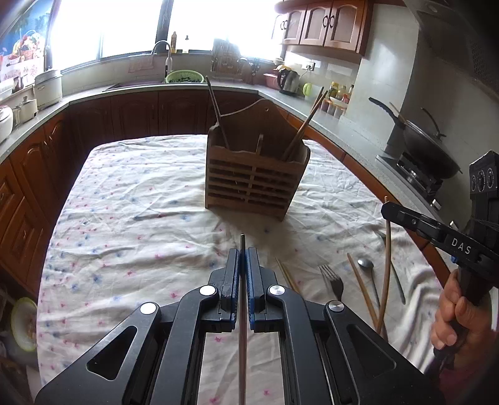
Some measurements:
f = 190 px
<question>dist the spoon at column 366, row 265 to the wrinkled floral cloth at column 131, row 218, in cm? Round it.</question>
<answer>Approximately 41 centimeters.</answer>
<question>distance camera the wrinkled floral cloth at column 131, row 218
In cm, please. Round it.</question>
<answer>Approximately 28 centimeters.</answer>
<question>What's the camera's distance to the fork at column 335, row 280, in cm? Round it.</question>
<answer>Roughly 26 centimeters.</answer>
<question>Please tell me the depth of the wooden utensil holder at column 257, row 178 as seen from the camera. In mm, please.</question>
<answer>The wooden utensil holder at column 257, row 178 sits about 289 millimeters away.</answer>
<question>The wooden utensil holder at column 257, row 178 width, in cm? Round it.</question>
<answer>Just about 15 centimeters.</answer>
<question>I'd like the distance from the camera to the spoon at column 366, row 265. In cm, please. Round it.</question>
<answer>I'd estimate 28 centimeters.</answer>
